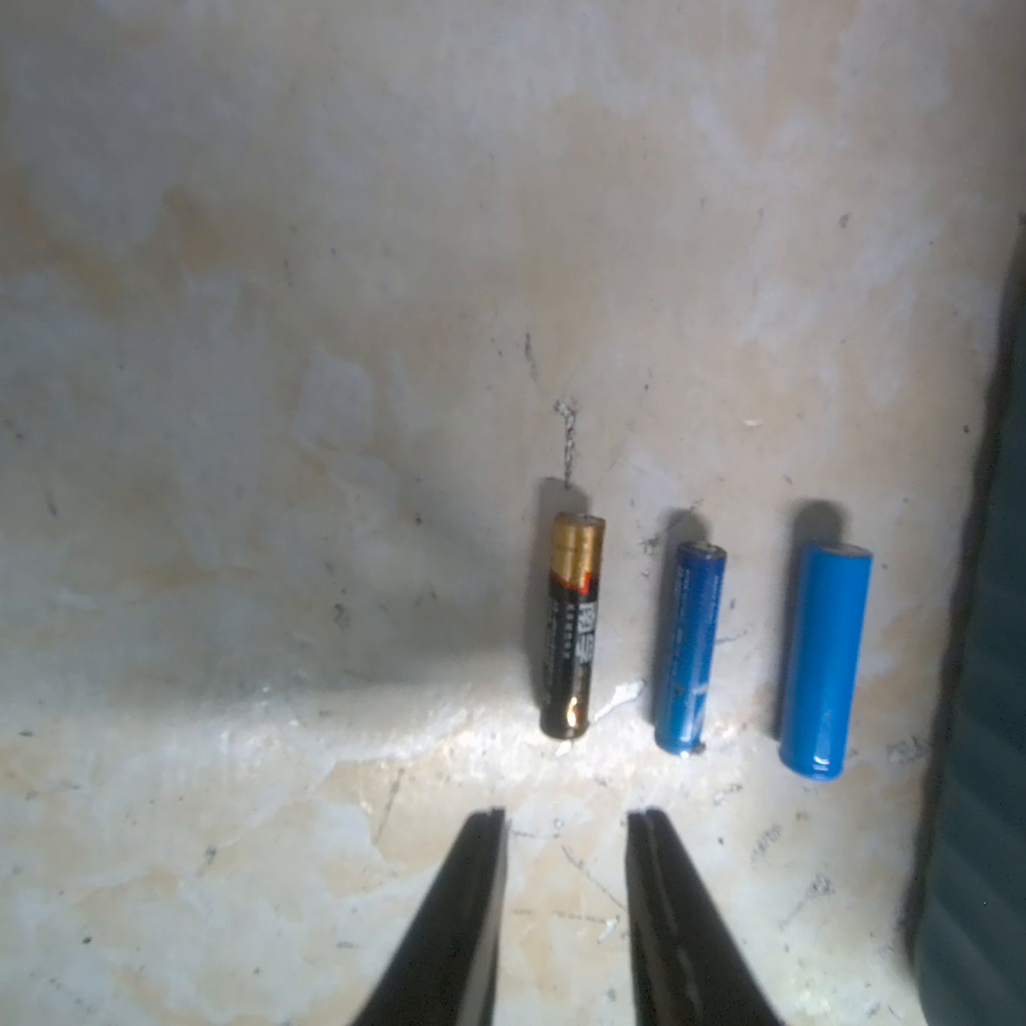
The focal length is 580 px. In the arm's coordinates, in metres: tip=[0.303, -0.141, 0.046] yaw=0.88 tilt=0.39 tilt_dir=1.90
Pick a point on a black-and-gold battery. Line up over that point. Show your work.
Black-and-gold battery: pixel (572, 628)
Where the gripper would land: (553, 734)
Gap right in the image ~ 0.003 m
Gap up in the image ~ 0.026 m
Image right, in the arm's axes = (cos(yaw), sin(yaw)) = (cos(0.88), sin(0.88)) = (0.637, 0.771)
Image up, in the arm's axes = (-sin(yaw), cos(yaw)) = (-0.771, 0.637)
Move = gap right * image right + gap up * image up = 0.003 * (0.637, 0.771) + 0.026 * (-0.771, 0.637) = (-0.018, 0.019) m
Target = tip + move = (0.303, -0.141) + (-0.018, 0.019) = (0.285, -0.122) m
Length of the move = sqrt((-0.018)**2 + 0.019**2) = 0.026 m
Already lined up (within 0.02 m)? 0.026 >= 0.02, so no
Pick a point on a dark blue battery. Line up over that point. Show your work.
Dark blue battery: pixel (689, 651)
Where the gripper would land: (553, 734)
Gap right in the image ~ 0.027 m
Gap up in the image ~ 0.020 m
Image right, in the arm's axes = (cos(yaw), sin(yaw)) = (cos(0.88), sin(0.88)) = (0.637, 0.771)
Image up, in the arm's axes = (-sin(yaw), cos(yaw)) = (-0.771, 0.637)
Move = gap right * image right + gap up * image up = 0.027 * (0.637, 0.771) + 0.020 * (-0.771, 0.637) = (0.002, 0.034) m
Target = tip + move = (0.303, -0.141) + (0.002, 0.034) = (0.305, -0.107) m
Length of the move = sqrt(0.002**2 + 0.034**2) = 0.034 m
Already lined up (within 0.02 m)? 0.034 >= 0.02, so no
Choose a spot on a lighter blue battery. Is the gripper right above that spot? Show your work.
Lighter blue battery: pixel (824, 658)
Where the gripper would land: (553, 734)
Gap right in the image ~ 0.058 m
Gap up in the image ~ 0.017 m
Image right, in the arm's axes = (cos(yaw), sin(yaw)) = (cos(0.88), sin(0.88)) = (0.637, 0.771)
Image up, in the arm's axes = (-sin(yaw), cos(yaw)) = (-0.771, 0.637)
Move = gap right * image right + gap up * image up = 0.058 * (0.637, 0.771) + 0.017 * (-0.771, 0.637) = (0.024, 0.056) m
Target = tip + move = (0.303, -0.141) + (0.024, 0.056) = (0.327, -0.085) m
Length of the move = sqrt(0.024**2 + 0.056**2) = 0.061 m
Lined up (within 0.02 m)? 0.061 >= 0.02, so no
